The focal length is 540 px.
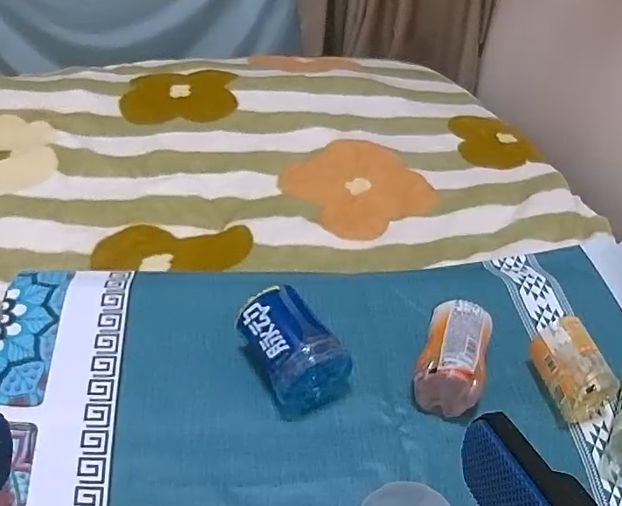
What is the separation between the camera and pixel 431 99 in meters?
1.298

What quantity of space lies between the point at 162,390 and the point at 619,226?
3.484ft

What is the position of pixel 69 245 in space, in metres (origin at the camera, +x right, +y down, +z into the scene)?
(-0.382, -0.014, 0.796)

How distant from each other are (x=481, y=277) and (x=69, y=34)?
1.392 meters

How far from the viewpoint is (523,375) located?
1.546ft

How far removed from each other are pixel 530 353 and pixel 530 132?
41.73 inches

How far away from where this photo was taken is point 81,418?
38.6cm

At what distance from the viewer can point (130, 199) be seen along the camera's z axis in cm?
88.5

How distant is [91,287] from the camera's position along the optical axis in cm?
49.1

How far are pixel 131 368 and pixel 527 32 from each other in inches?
52.27

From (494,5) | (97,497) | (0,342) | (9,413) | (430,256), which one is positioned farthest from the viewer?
(494,5)

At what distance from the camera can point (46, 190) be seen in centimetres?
87.5

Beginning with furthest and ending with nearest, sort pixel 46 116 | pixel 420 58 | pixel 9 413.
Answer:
pixel 420 58, pixel 46 116, pixel 9 413

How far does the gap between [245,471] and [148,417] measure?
90 millimetres

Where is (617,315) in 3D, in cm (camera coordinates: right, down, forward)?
(35.1, 6.8, 53.9)

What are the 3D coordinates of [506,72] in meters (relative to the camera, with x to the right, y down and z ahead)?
(0.569, -0.509, 1.416)

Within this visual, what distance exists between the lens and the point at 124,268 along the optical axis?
0.768 m

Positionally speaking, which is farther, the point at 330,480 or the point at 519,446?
the point at 330,480

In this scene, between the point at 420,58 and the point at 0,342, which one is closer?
the point at 0,342

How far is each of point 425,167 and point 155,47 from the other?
0.941 meters

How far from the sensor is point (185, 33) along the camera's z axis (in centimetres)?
150.1

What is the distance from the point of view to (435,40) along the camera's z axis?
5.164 feet

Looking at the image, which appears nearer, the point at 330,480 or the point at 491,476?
the point at 491,476
